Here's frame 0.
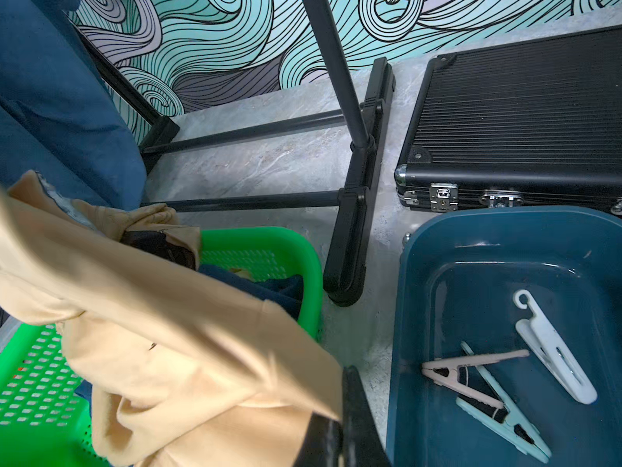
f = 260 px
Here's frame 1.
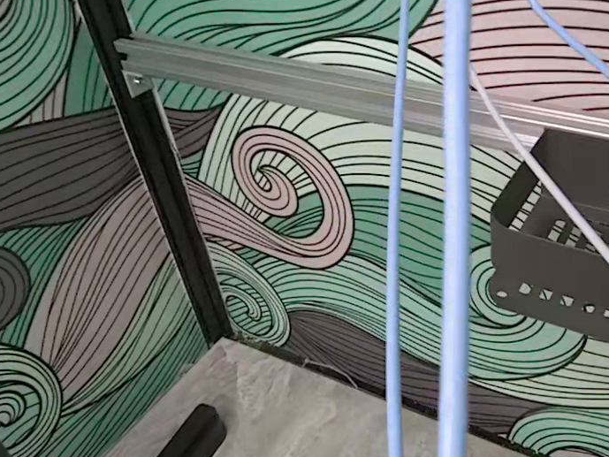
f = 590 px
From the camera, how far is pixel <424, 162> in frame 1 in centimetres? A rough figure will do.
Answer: 56 centimeters
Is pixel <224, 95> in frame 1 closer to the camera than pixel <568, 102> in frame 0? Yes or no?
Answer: no
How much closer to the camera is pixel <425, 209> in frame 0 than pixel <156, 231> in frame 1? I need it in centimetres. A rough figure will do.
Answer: 54 centimeters
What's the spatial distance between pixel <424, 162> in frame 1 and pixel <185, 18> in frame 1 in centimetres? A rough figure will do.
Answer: 29 centimeters
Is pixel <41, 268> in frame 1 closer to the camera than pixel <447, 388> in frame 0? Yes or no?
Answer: no
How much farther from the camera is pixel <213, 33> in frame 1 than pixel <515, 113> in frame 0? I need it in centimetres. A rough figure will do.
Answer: 40 centimeters
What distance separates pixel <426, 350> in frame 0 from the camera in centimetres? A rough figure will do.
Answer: 22 centimeters
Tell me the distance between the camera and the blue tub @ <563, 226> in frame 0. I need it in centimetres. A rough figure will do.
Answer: 18 centimeters
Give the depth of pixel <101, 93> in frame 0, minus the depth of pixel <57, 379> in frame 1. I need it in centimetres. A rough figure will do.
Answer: -29 centimeters
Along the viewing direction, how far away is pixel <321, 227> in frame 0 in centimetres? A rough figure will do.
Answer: 36 centimeters
